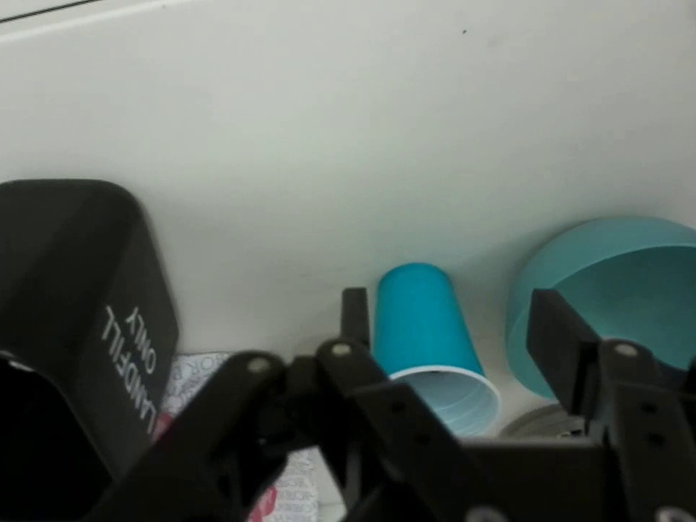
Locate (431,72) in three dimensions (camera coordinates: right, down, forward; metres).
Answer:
(0.052, -0.116, 0.329)

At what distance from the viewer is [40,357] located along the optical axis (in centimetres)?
26.1

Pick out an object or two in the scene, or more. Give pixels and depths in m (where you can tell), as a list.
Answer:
- black bin [122, 290]: 0.340 m
- blue cup [420, 316]: 0.374 m
- blue bowl [534, 280]

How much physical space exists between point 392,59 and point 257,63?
0.083m

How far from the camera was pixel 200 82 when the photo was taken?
0.333m

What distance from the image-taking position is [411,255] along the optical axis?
422 millimetres

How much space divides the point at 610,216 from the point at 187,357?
378mm

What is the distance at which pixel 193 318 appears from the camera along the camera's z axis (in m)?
0.470

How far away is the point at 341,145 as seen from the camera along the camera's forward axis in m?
0.361

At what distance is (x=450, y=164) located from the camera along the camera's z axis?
1.214ft

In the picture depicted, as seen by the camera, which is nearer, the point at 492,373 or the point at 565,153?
the point at 565,153

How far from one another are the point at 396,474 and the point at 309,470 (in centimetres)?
51.4

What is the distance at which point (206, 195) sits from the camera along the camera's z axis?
0.387 m

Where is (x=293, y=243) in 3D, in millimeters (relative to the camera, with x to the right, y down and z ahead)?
(-42, -14, 416)

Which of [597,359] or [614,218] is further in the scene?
[614,218]

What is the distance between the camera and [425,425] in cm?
9.1

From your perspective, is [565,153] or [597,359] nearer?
[597,359]
